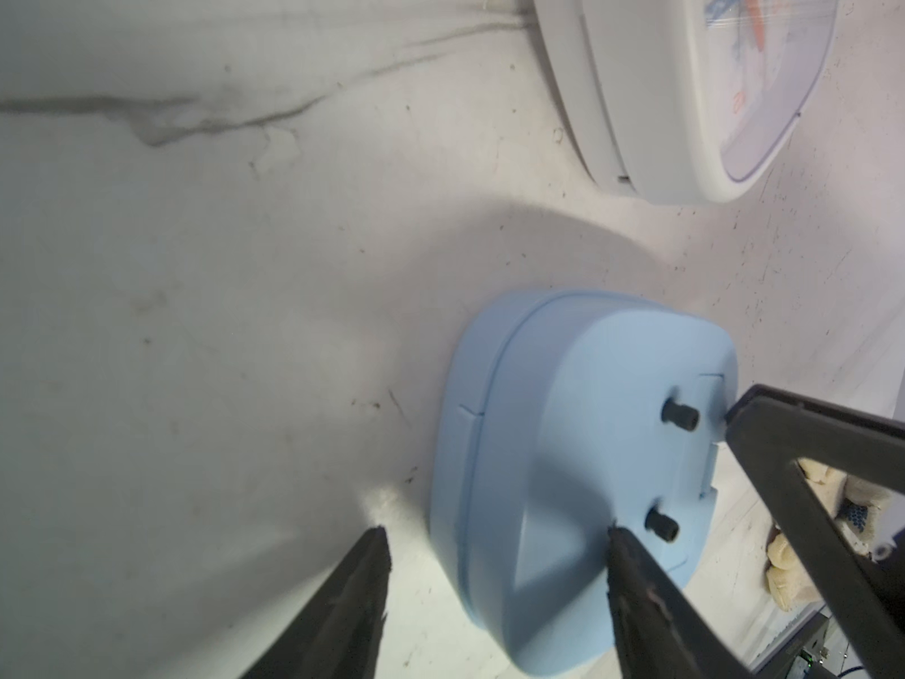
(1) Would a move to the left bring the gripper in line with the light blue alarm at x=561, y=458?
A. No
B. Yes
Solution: A
